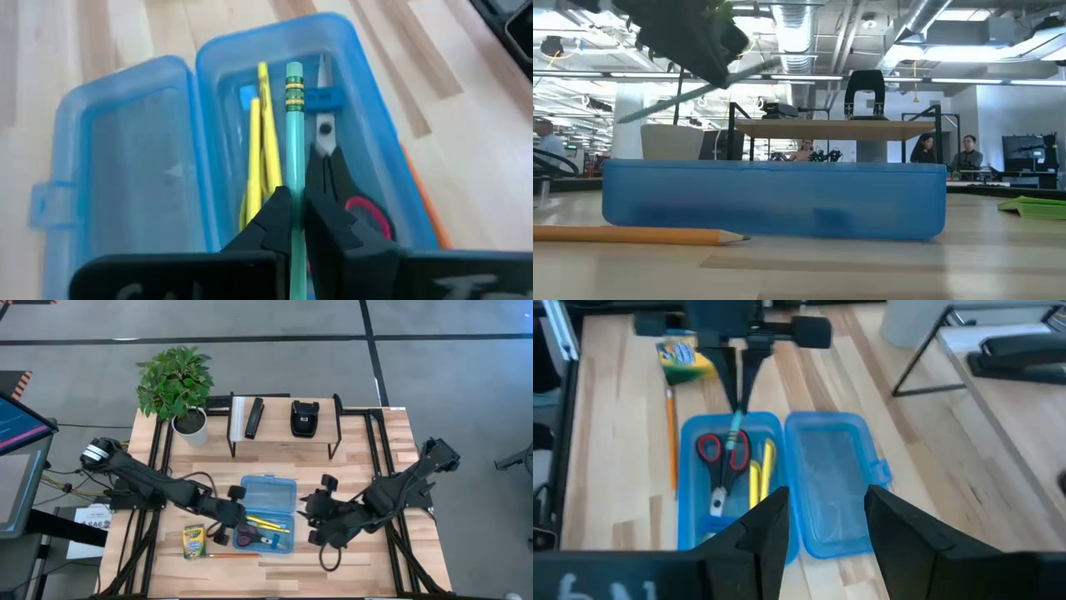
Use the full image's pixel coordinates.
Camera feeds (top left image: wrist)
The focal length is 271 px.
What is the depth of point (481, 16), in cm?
26.0
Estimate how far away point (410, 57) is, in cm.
25.5
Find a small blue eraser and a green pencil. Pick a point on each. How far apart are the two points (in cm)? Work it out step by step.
Small blue eraser: pixel (323, 98), depth ≈ 23.9 cm
Green pencil: pixel (293, 108), depth ≈ 10.6 cm
Offset across the image ≈ 4.9 cm
Depth offset = 23.9 − 10.6 = 13.3 cm
Straight-line distance = √(offset across the image² + depth offset²) = √(4.9² + 13.3²) = 14.2 cm
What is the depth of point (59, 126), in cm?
26.6
